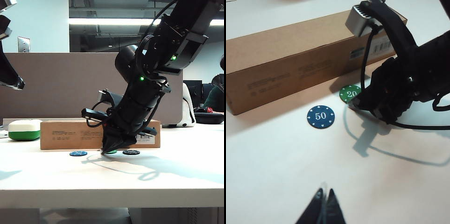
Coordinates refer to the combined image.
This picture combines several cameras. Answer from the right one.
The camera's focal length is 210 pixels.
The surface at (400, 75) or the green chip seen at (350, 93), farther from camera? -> The green chip seen at (350, 93).
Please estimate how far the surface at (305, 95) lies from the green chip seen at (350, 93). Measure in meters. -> About 0.069 m.
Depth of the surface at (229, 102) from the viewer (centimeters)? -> About 26.7 cm.
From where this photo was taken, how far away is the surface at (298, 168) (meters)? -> About 0.249 m.
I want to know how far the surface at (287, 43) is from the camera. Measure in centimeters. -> About 28.1 cm.
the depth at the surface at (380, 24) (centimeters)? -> About 22.7 cm.
